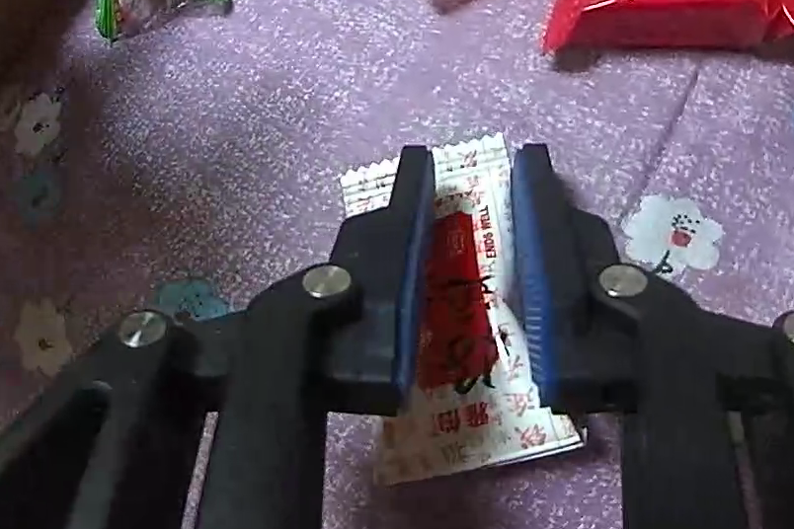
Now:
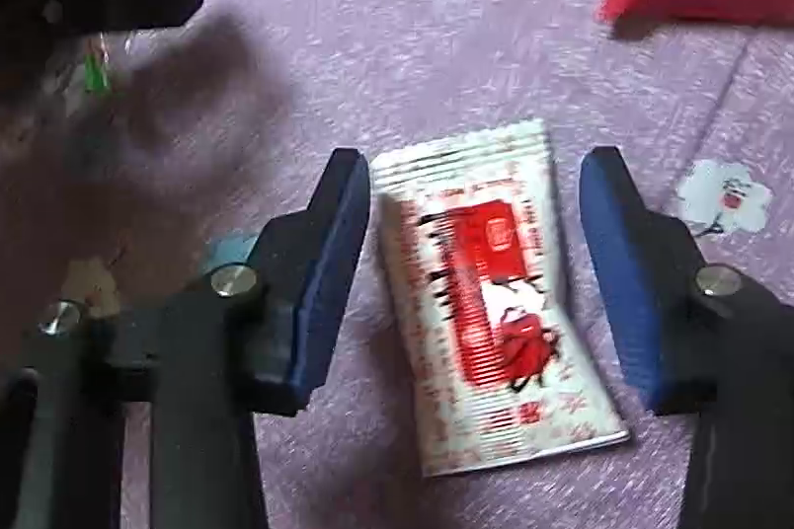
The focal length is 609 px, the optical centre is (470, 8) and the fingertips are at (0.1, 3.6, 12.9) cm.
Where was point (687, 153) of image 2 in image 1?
[634, 189]
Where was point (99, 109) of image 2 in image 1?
[47, 147]
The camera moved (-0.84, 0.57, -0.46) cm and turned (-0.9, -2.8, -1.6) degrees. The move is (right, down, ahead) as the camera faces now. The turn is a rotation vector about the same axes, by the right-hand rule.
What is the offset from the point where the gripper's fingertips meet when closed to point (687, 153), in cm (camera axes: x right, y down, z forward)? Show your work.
In image 1: (634, 189)
Lens distortion: noticeable, but triangulation still works here
Without the rotation = (634, 189) rotated by (0.9, 2.8, 1.6) degrees = (660, 186)
Parallax in y = 186 - 153 = 33 px
Pixels from centre = 186 - 8 = 178 px
Depth = (focal length * move down - pixels from centre * move ahead) / parallax = (609 * 0.57 - 178 * (-0.46)) / 33 = (347.13 - (-81.88)) / 33 = 429.01 / 33 = 13.0 cm
Right of the camera ≈ 5.0 cm
Down from the camera ≈ 3.3 cm
Offset = (right, down, depth) - fingertips = (5.0, 3.3, 13.0) - (0.1, 3.6, 12.9) = (4.9, -0.3, 0.1) cm
Is that point where the fingertips would close? maybe
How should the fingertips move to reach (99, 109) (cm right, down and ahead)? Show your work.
In image 1: (47, 147)
Lens distortion: too large to triangulate
Depth by eye ≈ 16.7 cm
Right of the camera ≈ -11.9 cm
Down from the camera ≈ 3.2 cm
Offset = (right, down, depth) - fingertips = (-11.9, 3.2, 16.7) - (0.1, 3.6, 12.9) = (-12.0, -0.4, 3.8) cm
Is that point where the fingertips would close? no
